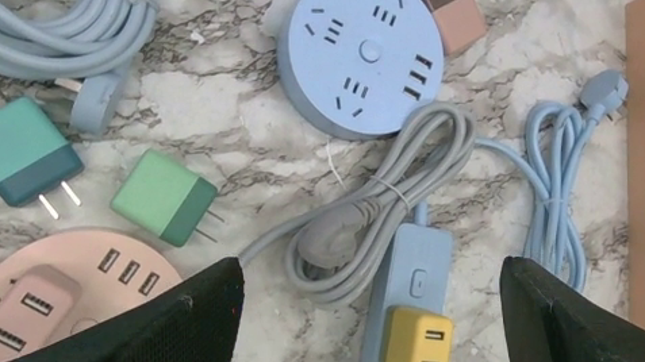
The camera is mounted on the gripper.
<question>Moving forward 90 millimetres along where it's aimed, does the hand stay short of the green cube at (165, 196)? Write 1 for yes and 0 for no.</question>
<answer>1</answer>
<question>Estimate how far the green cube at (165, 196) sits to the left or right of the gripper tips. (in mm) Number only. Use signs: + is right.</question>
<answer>-122</answer>
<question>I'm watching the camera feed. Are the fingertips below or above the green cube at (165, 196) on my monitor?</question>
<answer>below</answer>
